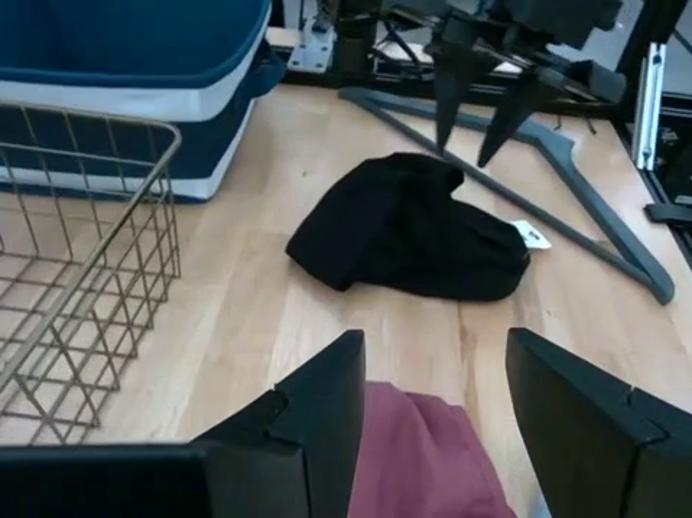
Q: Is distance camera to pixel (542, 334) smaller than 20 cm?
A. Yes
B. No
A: B
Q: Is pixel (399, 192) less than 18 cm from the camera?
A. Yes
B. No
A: B
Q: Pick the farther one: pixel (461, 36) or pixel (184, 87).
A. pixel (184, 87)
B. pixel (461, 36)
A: A
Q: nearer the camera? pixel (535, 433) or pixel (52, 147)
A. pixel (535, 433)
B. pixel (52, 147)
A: A
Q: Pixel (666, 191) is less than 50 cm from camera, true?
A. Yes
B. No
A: B
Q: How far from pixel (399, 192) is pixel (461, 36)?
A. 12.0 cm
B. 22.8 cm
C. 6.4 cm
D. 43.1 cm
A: A
